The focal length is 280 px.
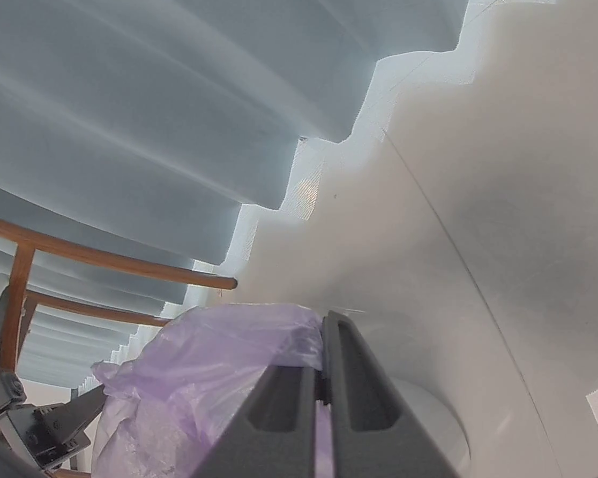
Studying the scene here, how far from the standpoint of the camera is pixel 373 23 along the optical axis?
29.8 centimetres

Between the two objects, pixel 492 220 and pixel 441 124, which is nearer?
pixel 492 220

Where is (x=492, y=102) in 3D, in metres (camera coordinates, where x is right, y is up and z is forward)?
(0.239, 0.160, 0.263)

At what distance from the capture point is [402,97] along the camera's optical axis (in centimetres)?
37.5

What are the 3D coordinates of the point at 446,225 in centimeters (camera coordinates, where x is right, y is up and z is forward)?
(16.6, 1.1, 28.9)

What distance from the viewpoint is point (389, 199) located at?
0.357 metres

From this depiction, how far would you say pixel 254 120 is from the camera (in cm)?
42.0

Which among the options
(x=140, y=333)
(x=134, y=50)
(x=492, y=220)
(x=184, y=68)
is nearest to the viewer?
(x=492, y=220)

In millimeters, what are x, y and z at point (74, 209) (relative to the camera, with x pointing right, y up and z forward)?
(-384, 33, 404)

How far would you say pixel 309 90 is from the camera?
0.316 metres

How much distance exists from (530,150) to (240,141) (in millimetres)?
397

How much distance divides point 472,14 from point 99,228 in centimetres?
72.7

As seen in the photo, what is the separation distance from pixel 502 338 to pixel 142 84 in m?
0.512

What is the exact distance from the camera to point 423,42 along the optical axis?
0.293 metres

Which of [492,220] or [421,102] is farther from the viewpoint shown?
[421,102]

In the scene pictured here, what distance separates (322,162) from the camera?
1.566ft

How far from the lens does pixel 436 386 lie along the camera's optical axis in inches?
10.11

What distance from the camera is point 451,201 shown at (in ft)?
0.946

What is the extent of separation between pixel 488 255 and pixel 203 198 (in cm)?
50.3

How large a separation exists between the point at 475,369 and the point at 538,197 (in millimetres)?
182

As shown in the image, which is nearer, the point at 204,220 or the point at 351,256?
the point at 351,256

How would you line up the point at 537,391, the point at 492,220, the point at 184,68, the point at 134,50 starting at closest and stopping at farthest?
the point at 537,391, the point at 492,220, the point at 134,50, the point at 184,68

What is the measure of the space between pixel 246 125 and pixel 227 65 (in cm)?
14.4
